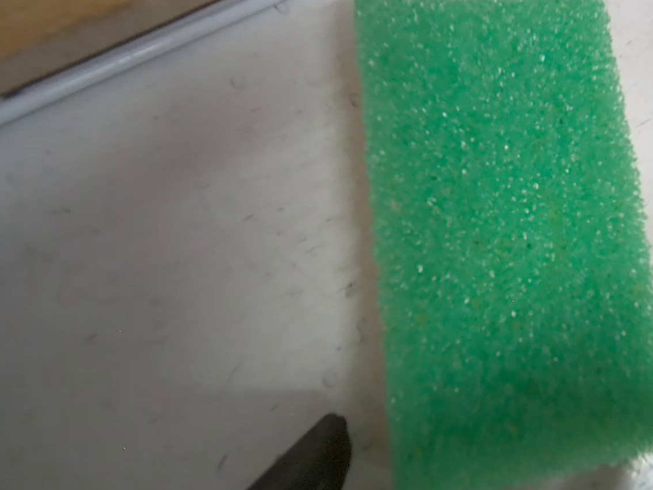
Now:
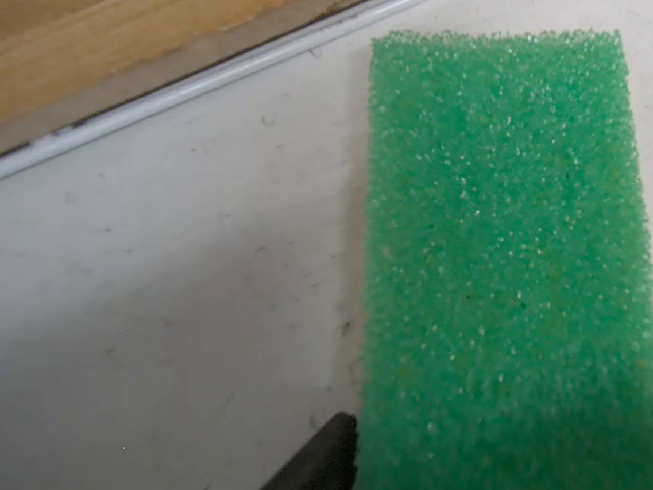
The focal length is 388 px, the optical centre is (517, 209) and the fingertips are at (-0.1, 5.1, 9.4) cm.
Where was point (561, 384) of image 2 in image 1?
[569, 313]
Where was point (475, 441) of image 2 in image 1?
[497, 372]
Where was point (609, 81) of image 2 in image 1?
[592, 29]
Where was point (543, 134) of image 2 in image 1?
[534, 83]
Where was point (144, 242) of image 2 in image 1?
[112, 221]
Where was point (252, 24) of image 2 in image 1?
out of view
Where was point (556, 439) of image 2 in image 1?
[569, 362]
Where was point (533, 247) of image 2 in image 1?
[534, 192]
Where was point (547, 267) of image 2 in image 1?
[547, 209]
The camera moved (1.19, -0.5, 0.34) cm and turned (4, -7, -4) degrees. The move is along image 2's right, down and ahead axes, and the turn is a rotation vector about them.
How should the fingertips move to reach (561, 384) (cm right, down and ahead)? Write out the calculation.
In image 1: (569, 313)
Lens distortion: small
Without the rotation = (569, 313) rotated by (-4, 7, 4) degrees = (611, 351)
Parallax in x = 611 - 561 = 50 px
Pixels from centre = 611 - 517 = 94 px
Depth = (focal length × move right - pixels from centre × move ahead) / parallax = (388 × 1.19 - 94 × 0.34) / 50 = (461.72 - 31.96) / 50 = 429.76 / 50 = 8.6 cm
Right of the camera ≈ 1.0 cm
Down from the camera ≈ 3.6 cm
Offset = (right, down, depth) - fingertips = (1.0, 3.6, 8.6) - (-0.1, 5.1, 9.4) = (1.1, -1.5, -0.8) cm
Would closing now pinch that exact spot? maybe
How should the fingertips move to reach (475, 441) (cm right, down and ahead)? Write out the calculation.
In image 1: (497, 372)
Lens distortion: small
Without the rotation = (497, 372) rotated by (-4, 7, 4) degrees = (532, 405)
Parallax in x = 532 - 475 = 57 px
Pixels from centre = 532 - 517 = 15 px
Depth = (focal length × move right - pixels from centre × move ahead) / parallax = (388 × 1.19 - 15 × 0.34) / 57 = (461.72 - 5.1) / 57 = 456.62 / 57 = 8.0 cm
Right of the camera ≈ -0.9 cm
Down from the camera ≈ 4.5 cm
Offset = (right, down, depth) - fingertips = (-0.9, 4.5, 8.0) - (-0.1, 5.1, 9.4) = (-0.8, -0.6, -1.4) cm
Would closing now pinch that exact spot? maybe
